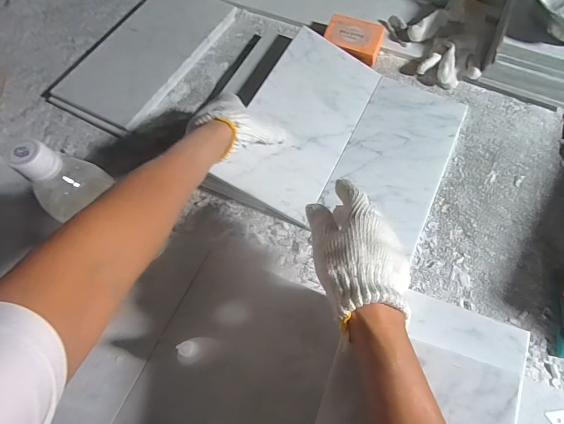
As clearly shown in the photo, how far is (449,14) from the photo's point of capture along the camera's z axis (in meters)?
0.62

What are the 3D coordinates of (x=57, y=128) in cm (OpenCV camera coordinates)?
(-34.7, -12.7, 62.6)

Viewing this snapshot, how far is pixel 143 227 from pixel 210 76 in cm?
42.4

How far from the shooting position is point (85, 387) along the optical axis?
0.44 meters

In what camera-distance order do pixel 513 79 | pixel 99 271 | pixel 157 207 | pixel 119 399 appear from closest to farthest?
pixel 99 271 → pixel 157 207 → pixel 119 399 → pixel 513 79

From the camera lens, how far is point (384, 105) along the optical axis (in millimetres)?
581

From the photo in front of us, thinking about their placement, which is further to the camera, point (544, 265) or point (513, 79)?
point (513, 79)

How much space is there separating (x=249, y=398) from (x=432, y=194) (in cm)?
36.5

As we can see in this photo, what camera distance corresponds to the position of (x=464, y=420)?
10.18 inches

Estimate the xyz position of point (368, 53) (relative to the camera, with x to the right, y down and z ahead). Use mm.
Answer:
(149, -266, 611)

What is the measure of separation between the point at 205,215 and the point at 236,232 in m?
0.05

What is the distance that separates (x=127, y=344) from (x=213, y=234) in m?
0.17

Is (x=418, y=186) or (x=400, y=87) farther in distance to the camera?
(x=400, y=87)

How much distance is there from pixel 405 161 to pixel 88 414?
521 mm

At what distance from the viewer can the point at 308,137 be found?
0.54 meters

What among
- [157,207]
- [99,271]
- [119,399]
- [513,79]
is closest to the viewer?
[99,271]

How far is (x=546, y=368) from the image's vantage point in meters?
0.38

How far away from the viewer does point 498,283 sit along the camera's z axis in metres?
0.44

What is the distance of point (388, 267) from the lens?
0.29 m

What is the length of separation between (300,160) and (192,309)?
0.823 feet

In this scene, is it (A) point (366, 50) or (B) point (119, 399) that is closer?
(B) point (119, 399)

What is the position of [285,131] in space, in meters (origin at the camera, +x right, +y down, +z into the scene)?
(0.009, -0.115, 0.534)

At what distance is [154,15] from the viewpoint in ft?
2.33
